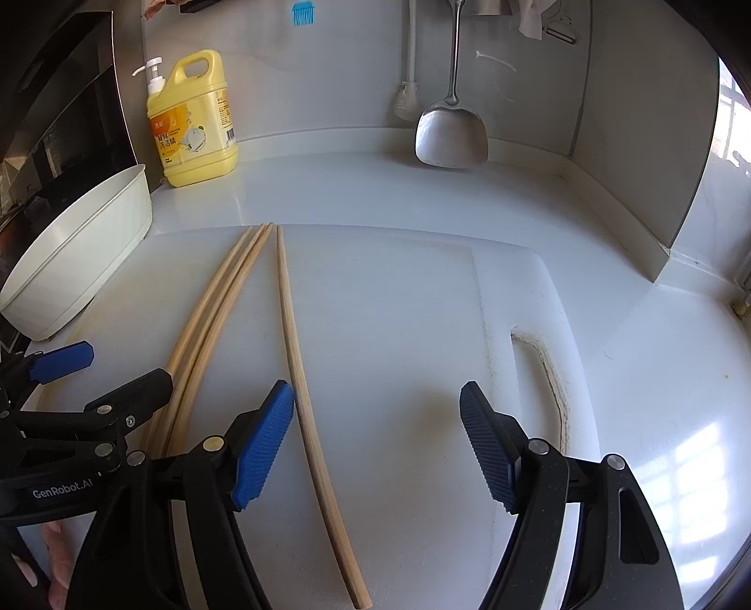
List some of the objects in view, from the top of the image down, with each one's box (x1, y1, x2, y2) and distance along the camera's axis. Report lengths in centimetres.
- metal spatula: [415, 0, 488, 168], 29.8 cm
- yellow dish soap bottle: [133, 50, 238, 187], 28.4 cm
- wooden chopstick: [277, 226, 373, 610], 8.3 cm
- white plastic cutting board: [42, 226, 600, 610], 15.2 cm
- blue plastic comb: [231, 381, 294, 510], 8.7 cm
- blue plastic comb: [460, 381, 520, 514], 7.4 cm

